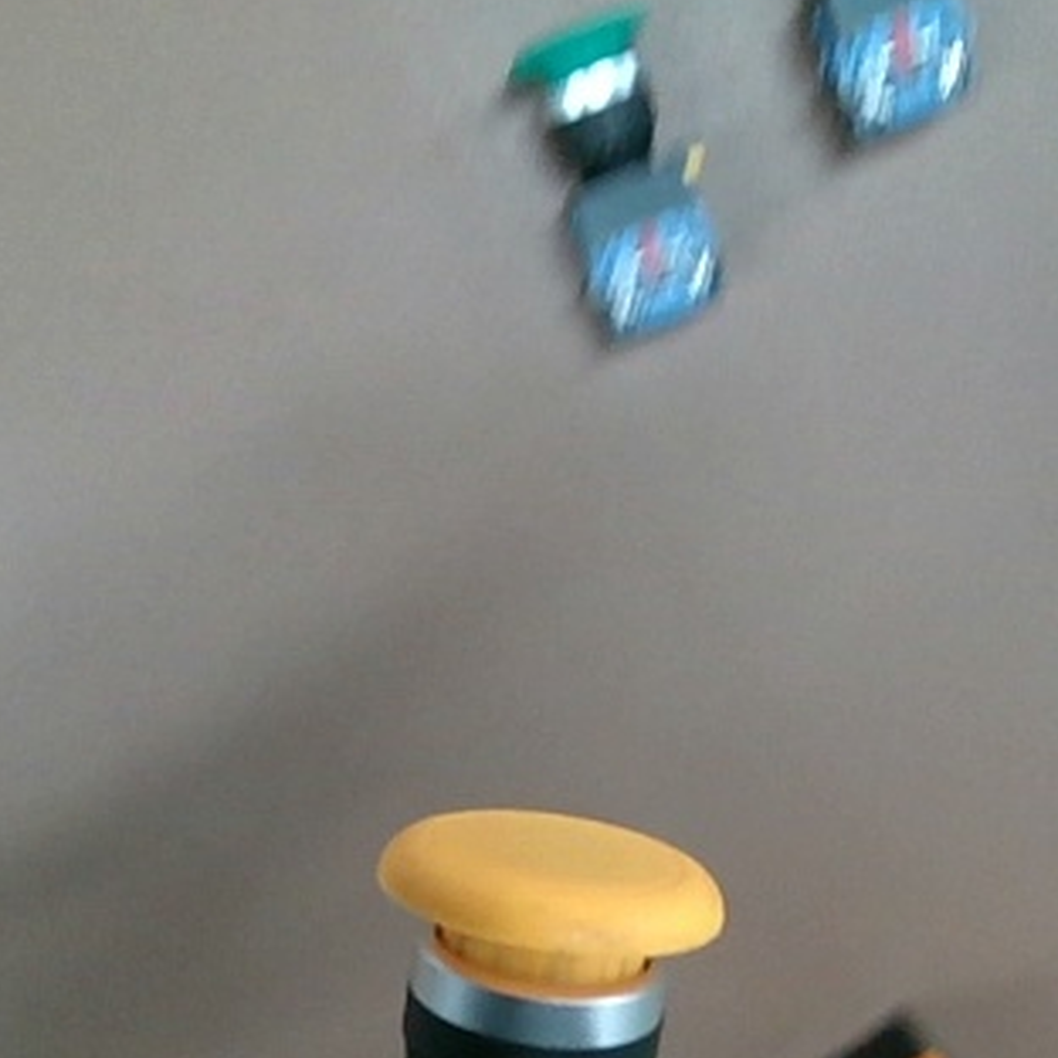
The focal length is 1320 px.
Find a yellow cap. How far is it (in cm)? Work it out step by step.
Position in the image: (557, 907)
Edge pixels: (377, 875), (718, 932)
Size in the image = √((718 − 377)² + (932 − 875)²) = 346 px
Actual size ≈ 3.9 cm
Depth = focal length × actual size / size in the image = 1320 × 3.9 / 346 = 14.9 cm
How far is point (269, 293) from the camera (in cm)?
37.8
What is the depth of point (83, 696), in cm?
41.6
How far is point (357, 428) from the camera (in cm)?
39.1
